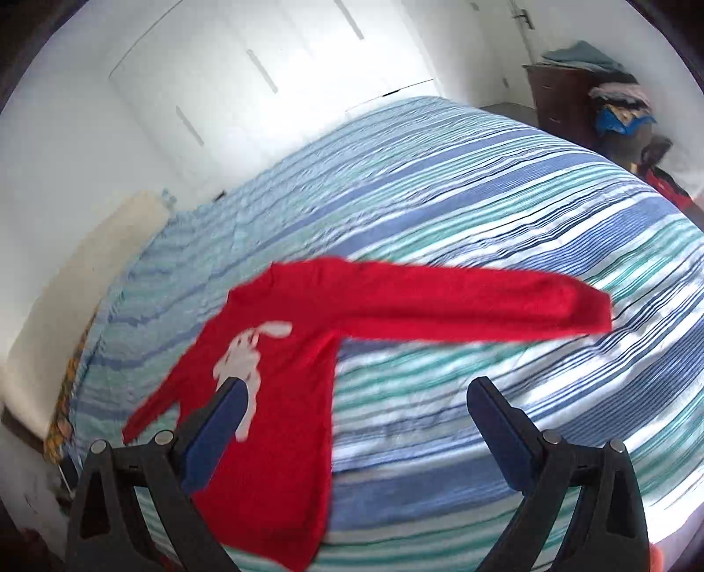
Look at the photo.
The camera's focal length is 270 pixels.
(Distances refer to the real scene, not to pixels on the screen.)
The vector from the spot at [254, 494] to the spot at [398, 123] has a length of 116 cm.
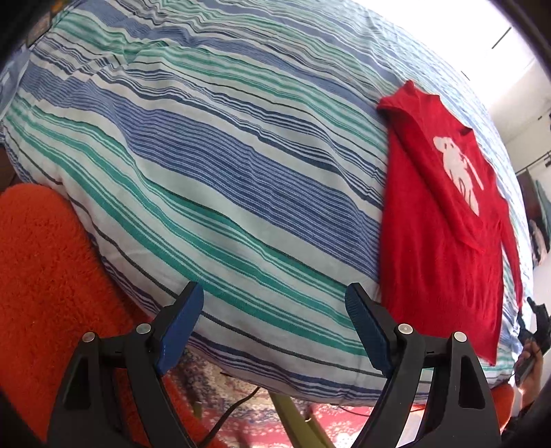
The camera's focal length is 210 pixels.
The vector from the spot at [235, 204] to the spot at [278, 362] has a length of 10 cm.
